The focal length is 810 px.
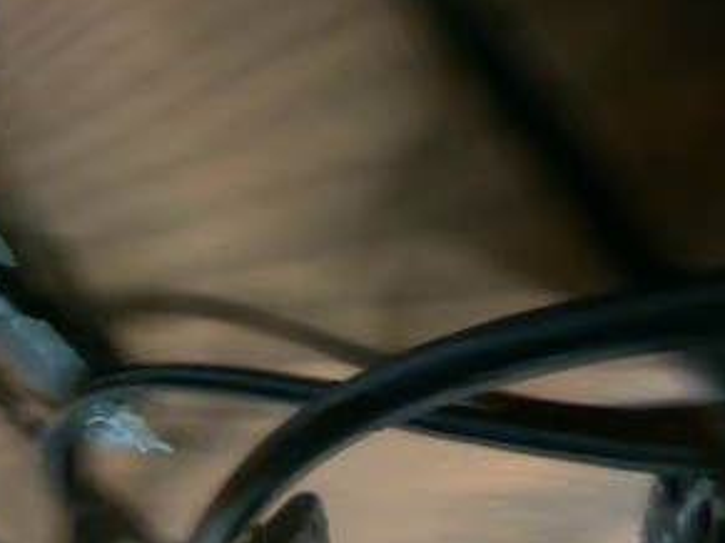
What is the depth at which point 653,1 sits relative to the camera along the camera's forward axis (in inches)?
2.47

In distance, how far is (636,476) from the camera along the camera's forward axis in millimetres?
91

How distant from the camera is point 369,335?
4.27 inches

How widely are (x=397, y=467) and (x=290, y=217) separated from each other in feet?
0.139

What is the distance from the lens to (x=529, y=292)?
0.286 feet

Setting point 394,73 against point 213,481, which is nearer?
point 394,73

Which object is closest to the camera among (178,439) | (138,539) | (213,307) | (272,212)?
(272,212)

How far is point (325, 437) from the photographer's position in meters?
0.128

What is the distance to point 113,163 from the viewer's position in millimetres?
123

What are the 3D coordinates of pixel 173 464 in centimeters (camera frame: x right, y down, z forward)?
(-3.8, 3.9, 17.2)

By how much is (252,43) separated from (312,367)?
49mm

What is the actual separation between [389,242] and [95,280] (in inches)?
2.78

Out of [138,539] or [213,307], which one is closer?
[213,307]

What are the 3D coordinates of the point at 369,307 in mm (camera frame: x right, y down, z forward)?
(1, 5, 105)

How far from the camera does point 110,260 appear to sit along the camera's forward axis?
0.140 meters

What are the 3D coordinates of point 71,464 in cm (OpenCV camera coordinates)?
(-7.0, 4.8, 21.0)

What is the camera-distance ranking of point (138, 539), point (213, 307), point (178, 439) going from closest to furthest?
point (213, 307)
point (178, 439)
point (138, 539)

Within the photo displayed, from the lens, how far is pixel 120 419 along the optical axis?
0.575 feet

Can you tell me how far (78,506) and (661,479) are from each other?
0.594 ft

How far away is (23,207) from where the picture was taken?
149 mm

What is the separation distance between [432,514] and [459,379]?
0.034 metres

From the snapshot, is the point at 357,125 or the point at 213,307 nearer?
the point at 357,125
